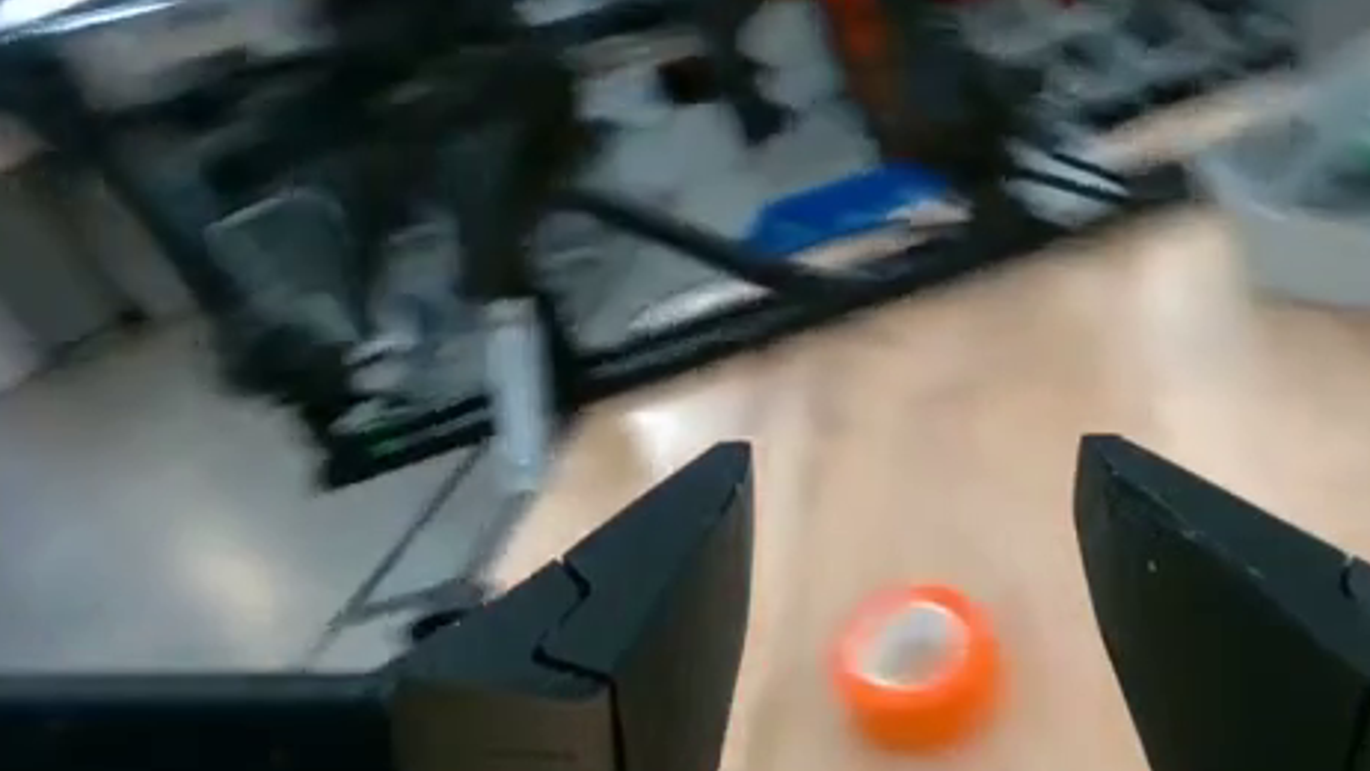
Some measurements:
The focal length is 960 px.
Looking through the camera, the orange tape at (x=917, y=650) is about 383 mm away.
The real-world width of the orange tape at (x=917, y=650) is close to 62 mm.
